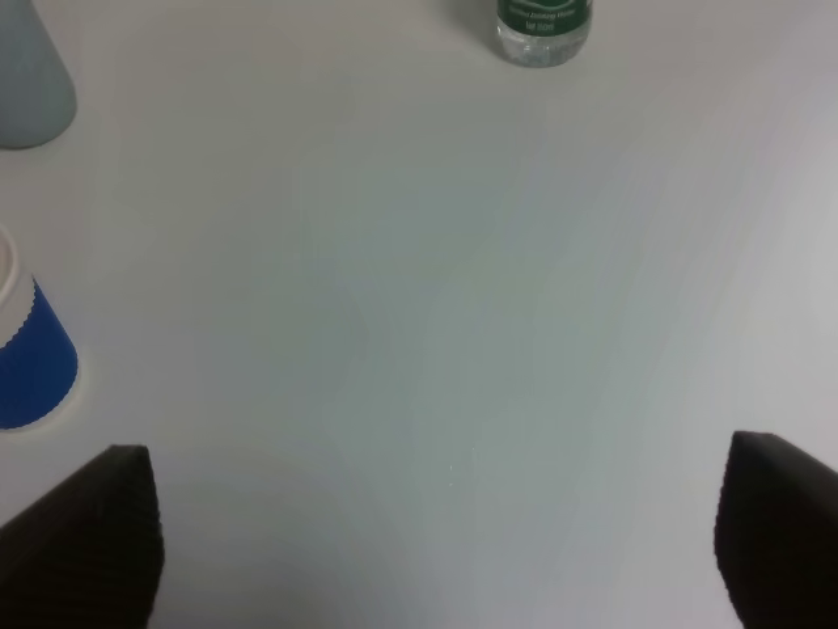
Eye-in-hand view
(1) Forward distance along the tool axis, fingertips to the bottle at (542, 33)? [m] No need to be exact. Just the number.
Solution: 0.42
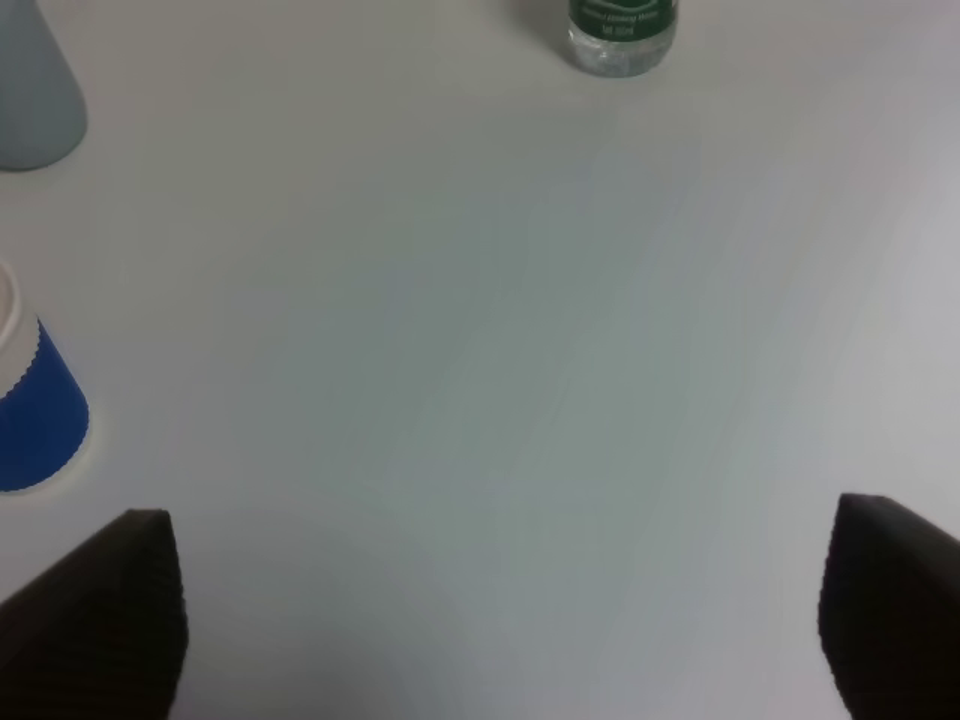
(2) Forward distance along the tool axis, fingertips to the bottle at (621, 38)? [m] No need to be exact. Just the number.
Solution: 0.42
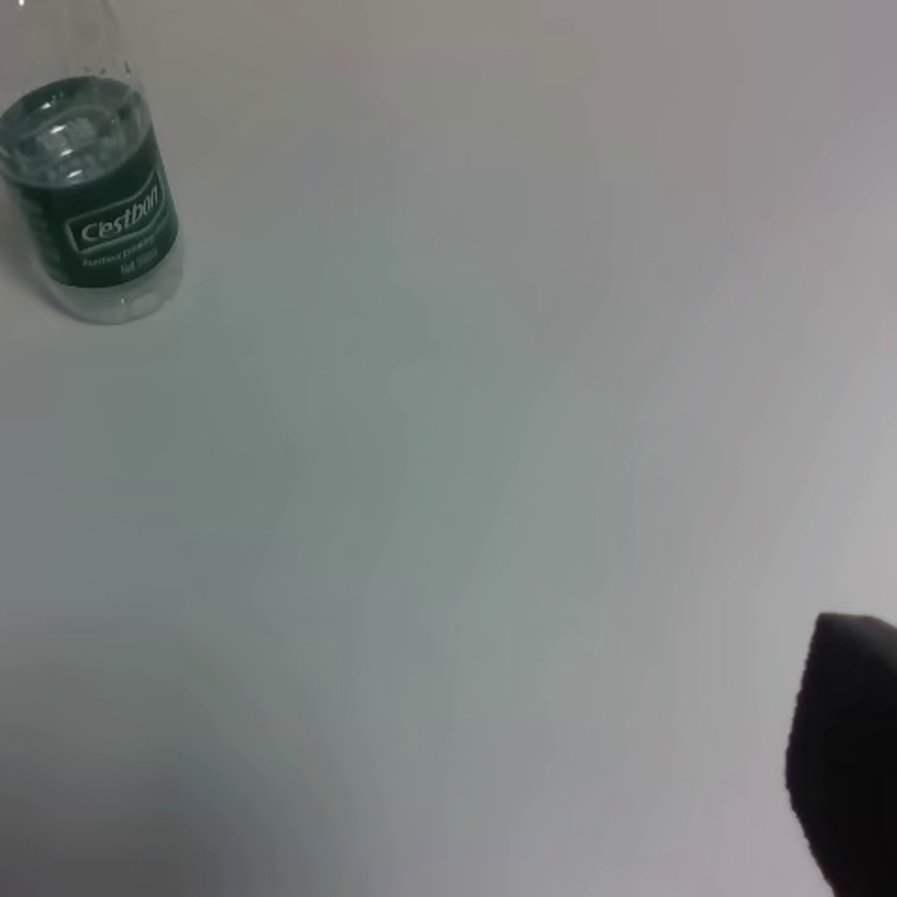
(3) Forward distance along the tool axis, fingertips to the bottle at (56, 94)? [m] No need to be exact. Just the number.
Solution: 0.28
